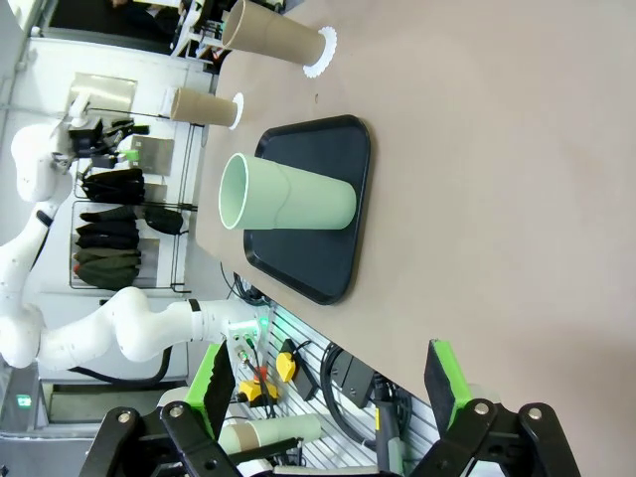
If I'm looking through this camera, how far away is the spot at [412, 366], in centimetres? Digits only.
37.6
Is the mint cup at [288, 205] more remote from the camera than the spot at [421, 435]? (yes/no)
no
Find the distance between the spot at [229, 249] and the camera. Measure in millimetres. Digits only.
829
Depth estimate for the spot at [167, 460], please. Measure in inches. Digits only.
3.5
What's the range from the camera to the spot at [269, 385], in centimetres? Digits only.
91.7
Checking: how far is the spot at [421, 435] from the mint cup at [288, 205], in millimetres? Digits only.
432
